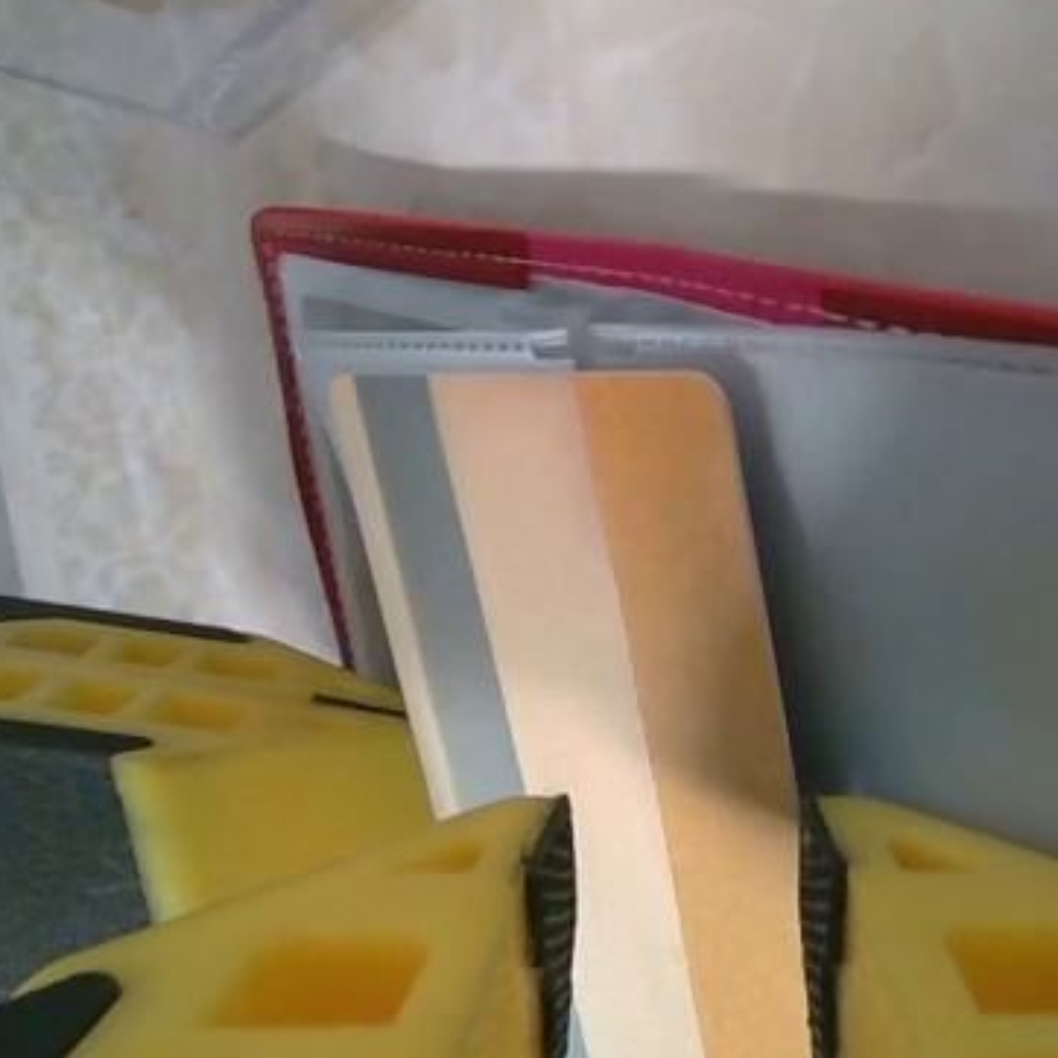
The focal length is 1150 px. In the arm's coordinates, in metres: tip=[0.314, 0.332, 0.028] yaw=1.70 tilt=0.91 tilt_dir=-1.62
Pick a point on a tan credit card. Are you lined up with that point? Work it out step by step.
Tan credit card: pixel (583, 612)
Spot straight below the gripper: (752, 821)
Gap right in the picture ≈ -0.015 m
Gap up in the picture ≈ 0.015 m
Picture right, in the arm's axes = (cos(yaw), sin(yaw)) = (cos(1.70), sin(1.70)) = (-0.129, 0.992)
Picture up, in the arm's axes = (-sin(yaw), cos(yaw)) = (-0.992, -0.129)
Move = gap right × picture right + gap up × picture up = -0.015 × (-0.129, 0.992) + 0.015 × (-0.992, -0.129) = (-0.013, -0.017) m
Target = tip + move = (0.314, 0.332) + (-0.013, -0.017) = (0.301, 0.315) m
Distance to move = √((-0.013)² + (-0.017)²) = 0.021 m
Lined up (within 0.02 m)? 0.021 ≥ 0.02, so no
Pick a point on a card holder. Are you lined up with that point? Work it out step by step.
Card holder: pixel (1006, 583)
Spot straight below the gripper: (752, 821)
Gap right in the picture ≈ 0.017 m
Gap up in the picture ≈ 0.026 m
Picture right, in the arm's axes = (cos(yaw), sin(yaw)) = (cos(1.70), sin(1.70)) = (-0.129, 0.992)
Picture up, in the arm's axes = (-sin(yaw), cos(yaw)) = (-0.992, -0.129)
Move = gap right × picture right + gap up × picture up = 0.017 × (-0.129, 0.992) + 0.026 × (-0.992, -0.129) = (-0.028, 0.014) m
Target = tip + move = (0.314, 0.332) + (-0.028, 0.014) = (0.286, 0.346) m
Distance to move = √((-0.028)² + 0.014²) = 0.031 m
Lined up (within 0.02 m)? 0.031 ≥ 0.02, so no
